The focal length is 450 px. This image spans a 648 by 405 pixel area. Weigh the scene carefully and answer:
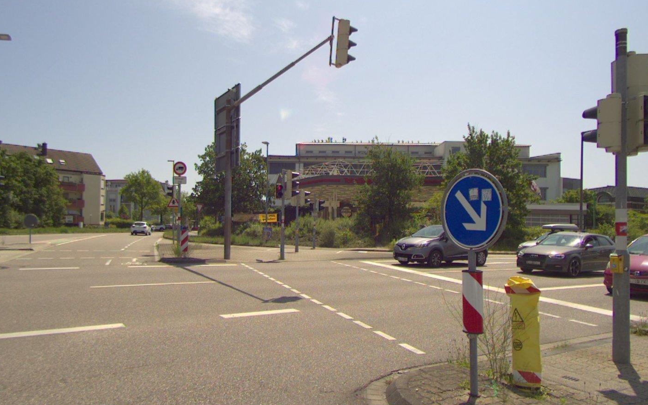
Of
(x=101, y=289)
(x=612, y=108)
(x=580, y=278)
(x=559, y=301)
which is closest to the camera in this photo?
(x=612, y=108)

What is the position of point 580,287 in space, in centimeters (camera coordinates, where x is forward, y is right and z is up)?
(1182, 631, -204)

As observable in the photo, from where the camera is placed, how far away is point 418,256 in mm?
17037

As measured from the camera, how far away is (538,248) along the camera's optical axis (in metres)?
16.0

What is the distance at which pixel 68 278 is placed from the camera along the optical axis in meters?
9.83

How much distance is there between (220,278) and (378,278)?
13.4 feet

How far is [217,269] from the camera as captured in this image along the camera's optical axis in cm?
1256

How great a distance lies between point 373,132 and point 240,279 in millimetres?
27831

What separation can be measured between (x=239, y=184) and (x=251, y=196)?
1.68 m

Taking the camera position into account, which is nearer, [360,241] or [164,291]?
[164,291]

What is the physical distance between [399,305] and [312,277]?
3.86 meters

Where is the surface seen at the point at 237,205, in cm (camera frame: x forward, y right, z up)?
(4038, -789, -26)

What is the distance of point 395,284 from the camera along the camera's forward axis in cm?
1098

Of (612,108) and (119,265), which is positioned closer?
(612,108)

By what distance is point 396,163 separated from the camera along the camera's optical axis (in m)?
36.1

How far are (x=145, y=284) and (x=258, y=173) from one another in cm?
3320

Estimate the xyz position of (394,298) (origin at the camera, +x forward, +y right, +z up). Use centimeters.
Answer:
(910, 137, -183)

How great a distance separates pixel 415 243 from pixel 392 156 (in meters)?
19.9

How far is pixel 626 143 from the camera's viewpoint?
18.3ft

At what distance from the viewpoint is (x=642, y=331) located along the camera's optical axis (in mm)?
6900

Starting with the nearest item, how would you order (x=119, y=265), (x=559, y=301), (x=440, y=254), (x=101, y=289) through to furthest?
(x=101, y=289) → (x=559, y=301) → (x=119, y=265) → (x=440, y=254)

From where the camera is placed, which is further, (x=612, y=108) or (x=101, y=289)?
(x=101, y=289)

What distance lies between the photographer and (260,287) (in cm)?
980
